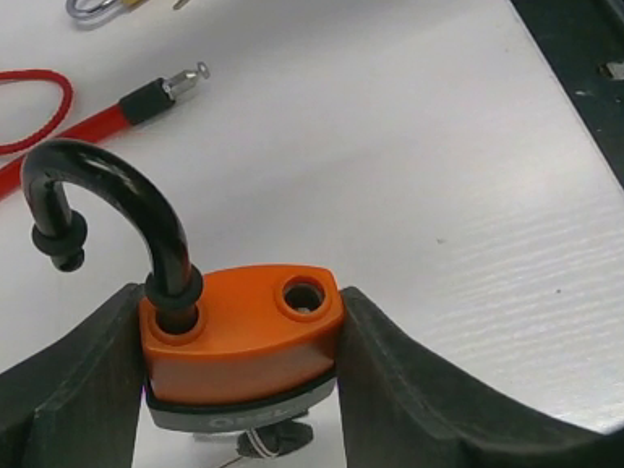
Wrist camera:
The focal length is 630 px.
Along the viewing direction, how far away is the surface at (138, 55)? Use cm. 35.4
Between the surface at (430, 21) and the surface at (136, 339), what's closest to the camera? surface at (136, 339)
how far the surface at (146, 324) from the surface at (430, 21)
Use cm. 23.5
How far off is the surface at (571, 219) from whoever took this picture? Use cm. 23.8
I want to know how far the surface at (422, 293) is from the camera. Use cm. 23.9
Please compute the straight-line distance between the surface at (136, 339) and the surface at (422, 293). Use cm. 14.0
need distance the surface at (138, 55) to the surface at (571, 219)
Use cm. 24.7
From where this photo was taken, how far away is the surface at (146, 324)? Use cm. 12.3
